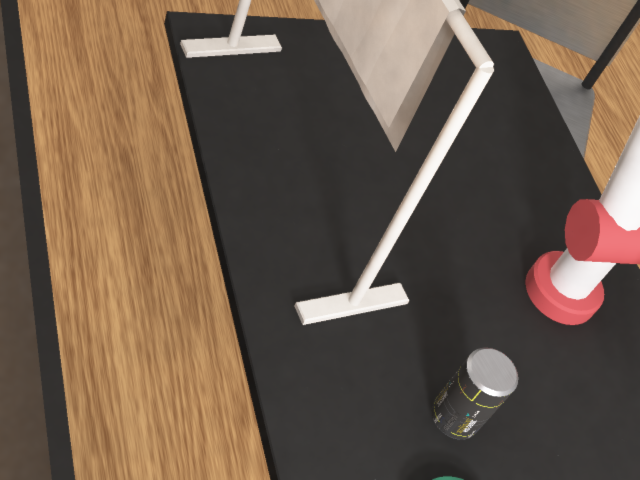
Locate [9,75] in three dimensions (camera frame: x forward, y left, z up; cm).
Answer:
(115.6, 35.6, 18.9)

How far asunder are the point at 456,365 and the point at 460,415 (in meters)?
0.12

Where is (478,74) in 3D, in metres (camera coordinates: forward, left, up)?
(1.015, -0.160, 0.167)

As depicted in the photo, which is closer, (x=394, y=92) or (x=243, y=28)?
(x=394, y=92)

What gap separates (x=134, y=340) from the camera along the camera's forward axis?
7.486ft

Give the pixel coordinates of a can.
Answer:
(474, 393)

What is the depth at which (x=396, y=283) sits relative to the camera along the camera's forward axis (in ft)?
4.53

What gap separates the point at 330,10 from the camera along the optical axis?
49.35 inches

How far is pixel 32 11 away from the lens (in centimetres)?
281.9

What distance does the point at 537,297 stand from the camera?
4.687ft

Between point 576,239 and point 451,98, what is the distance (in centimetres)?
41.1

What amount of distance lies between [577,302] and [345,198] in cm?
36.0

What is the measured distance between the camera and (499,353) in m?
1.21

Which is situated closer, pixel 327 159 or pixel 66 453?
pixel 66 453

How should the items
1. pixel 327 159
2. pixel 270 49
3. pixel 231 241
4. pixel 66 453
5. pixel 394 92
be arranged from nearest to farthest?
pixel 66 453 < pixel 394 92 < pixel 231 241 < pixel 327 159 < pixel 270 49

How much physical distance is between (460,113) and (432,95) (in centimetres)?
61.2

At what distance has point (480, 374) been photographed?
3.889 ft

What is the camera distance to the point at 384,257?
4.104 feet
